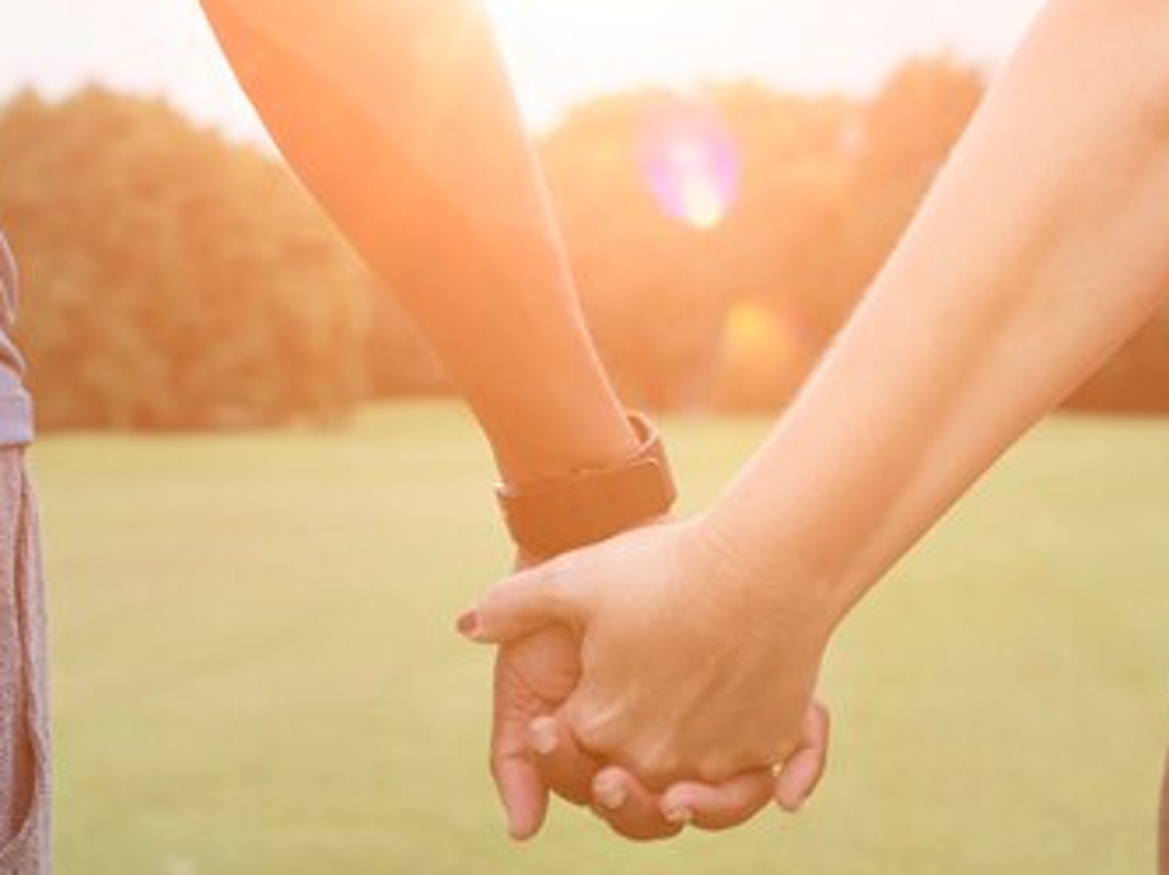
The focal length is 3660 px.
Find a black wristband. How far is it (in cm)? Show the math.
Pixel: (589, 498)
Endpoints: (509, 530), (670, 470)
Span in the image = √((670 - 509)² + (530 - 470)²) = 172 px
Actual span ≈ 6.5 cm
Depth = focal length · actual span / span in the image = 3660 · 6.5 / 172 = 138.3 cm
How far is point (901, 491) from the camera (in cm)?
125.7
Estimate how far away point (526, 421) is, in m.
1.368
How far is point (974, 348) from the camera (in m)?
1.231
